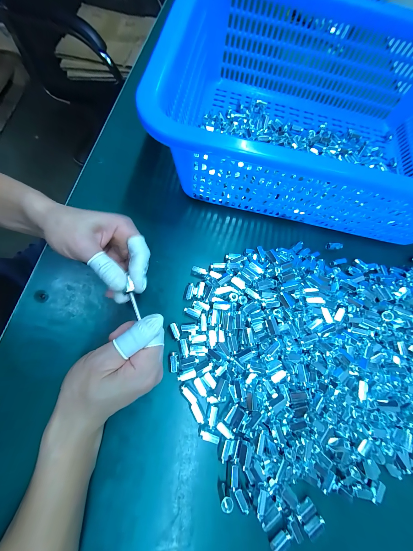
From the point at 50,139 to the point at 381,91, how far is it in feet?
5.534

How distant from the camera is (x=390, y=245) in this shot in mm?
324

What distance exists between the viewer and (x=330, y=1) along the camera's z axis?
0.290 meters

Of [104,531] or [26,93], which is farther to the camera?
[26,93]

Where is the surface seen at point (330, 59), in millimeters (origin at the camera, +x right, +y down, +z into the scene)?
(213, -370, 343)

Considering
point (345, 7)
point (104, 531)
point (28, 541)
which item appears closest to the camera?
point (28, 541)

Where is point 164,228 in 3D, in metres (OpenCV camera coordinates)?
(-0.061, -0.069, 0.294)

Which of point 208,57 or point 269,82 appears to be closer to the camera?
point 208,57

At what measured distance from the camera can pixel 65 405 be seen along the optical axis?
16.0cm

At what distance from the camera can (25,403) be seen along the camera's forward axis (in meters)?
0.215

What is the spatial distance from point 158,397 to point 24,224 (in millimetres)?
245

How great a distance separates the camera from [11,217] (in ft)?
0.718

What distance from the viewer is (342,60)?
0.343m

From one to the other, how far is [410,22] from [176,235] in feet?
1.578

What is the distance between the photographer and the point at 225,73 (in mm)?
381

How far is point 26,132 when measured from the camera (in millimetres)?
1223

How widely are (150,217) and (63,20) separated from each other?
2.693ft

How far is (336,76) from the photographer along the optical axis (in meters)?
0.361

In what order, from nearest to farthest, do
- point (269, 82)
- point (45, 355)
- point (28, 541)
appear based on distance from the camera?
point (28, 541) → point (45, 355) → point (269, 82)

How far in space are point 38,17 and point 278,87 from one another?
80.7 centimetres

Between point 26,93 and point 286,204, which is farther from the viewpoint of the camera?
point 26,93

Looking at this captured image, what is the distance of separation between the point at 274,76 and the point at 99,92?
81.2 centimetres

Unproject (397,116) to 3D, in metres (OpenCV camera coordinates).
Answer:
(0.371, -0.308, 0.388)
